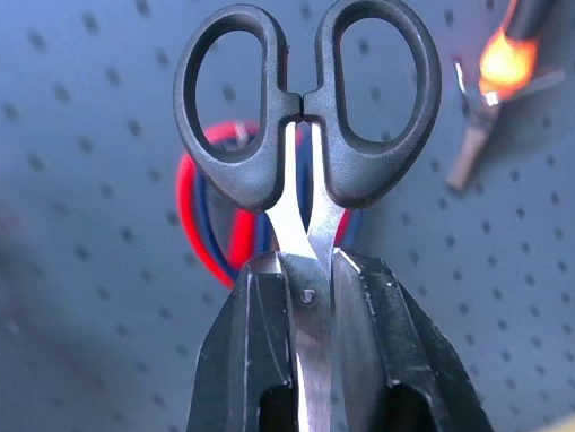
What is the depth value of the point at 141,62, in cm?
around 23.2 cm

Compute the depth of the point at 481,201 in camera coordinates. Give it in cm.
around 27.6 cm

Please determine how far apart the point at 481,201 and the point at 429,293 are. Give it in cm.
around 6.5 cm

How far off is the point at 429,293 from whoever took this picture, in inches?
around 11.1 in

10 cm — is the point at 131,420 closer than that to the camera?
no

